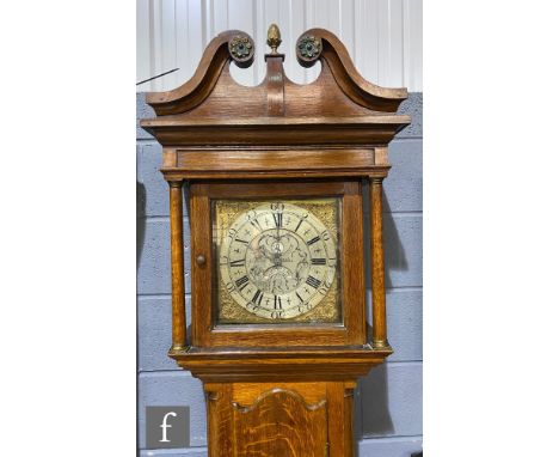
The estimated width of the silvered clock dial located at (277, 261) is 0.35 metres.
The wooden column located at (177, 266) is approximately 0.03 metres in width.
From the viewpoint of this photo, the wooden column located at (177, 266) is 1.58 metres away.
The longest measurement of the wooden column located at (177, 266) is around 0.38 metres.
